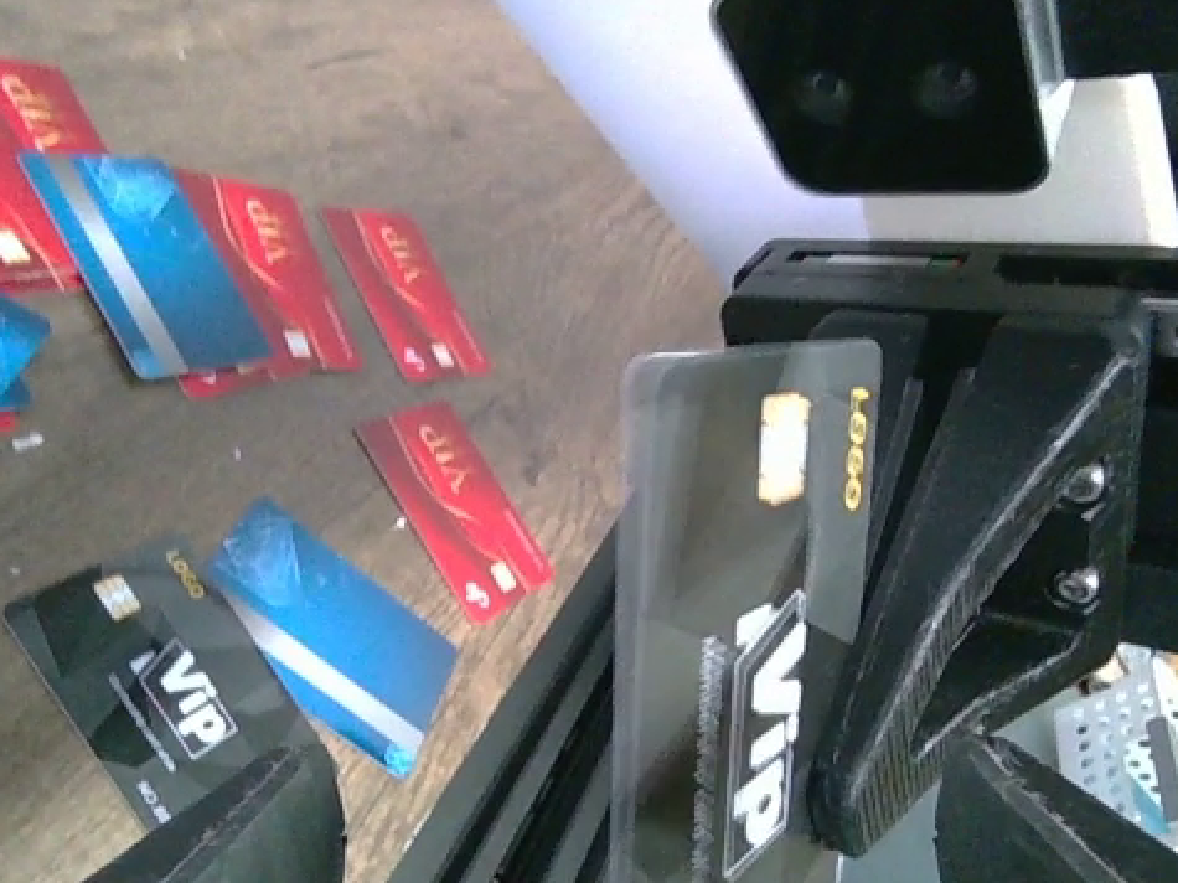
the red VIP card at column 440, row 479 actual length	3.4 inches
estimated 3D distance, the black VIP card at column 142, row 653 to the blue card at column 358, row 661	2.6 inches
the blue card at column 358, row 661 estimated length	3.3 inches
